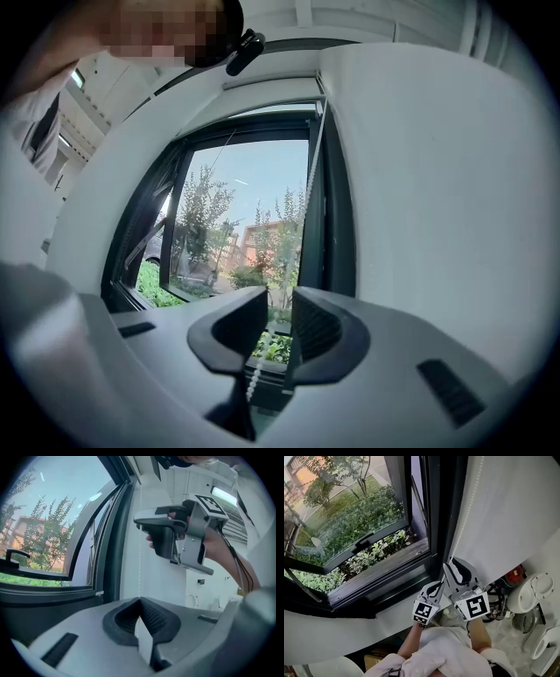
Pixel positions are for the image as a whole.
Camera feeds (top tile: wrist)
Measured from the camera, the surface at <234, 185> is 531mm away.
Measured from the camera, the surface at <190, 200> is 560mm away.
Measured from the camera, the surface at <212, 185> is 553mm away.
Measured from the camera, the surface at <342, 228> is 206mm away.
